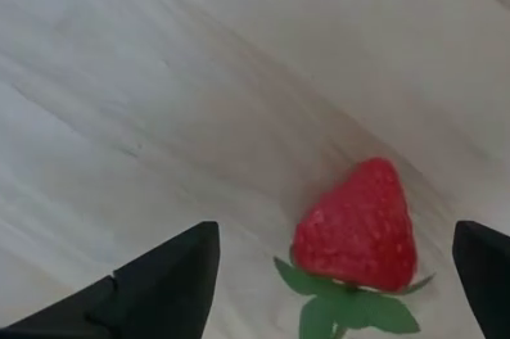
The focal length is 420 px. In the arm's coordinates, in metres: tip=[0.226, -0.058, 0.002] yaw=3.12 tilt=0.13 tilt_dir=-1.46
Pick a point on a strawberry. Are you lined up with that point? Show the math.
Strawberry: pixel (356, 230)
Where the gripper would land: (341, 243)
Gap right in the picture ≈ 0.003 m
Gap up in the picture ≈ 0.007 m
Picture right, in the arm's axes = (cos(yaw), sin(yaw)) = (cos(3.12), sin(3.12)) = (-1.000, 0.022)
Picture up, in the arm's axes = (-sin(yaw), cos(yaw)) = (-0.022, -1.000)
Move = gap right · picture right + gap up · picture up = 0.003 · (-1.000, 0.022) + 0.007 · (-0.022, -1.000) = (-0.003, -0.007) m
Goal = tip + move = (0.226, -0.058) + (-0.003, -0.007) = (0.223, -0.065) m
Distance to move = √((-0.003)² + (-0.007)²) = 0.008 m
Lined up (within 0.02 m)? 0.008 < 0.02, so yes
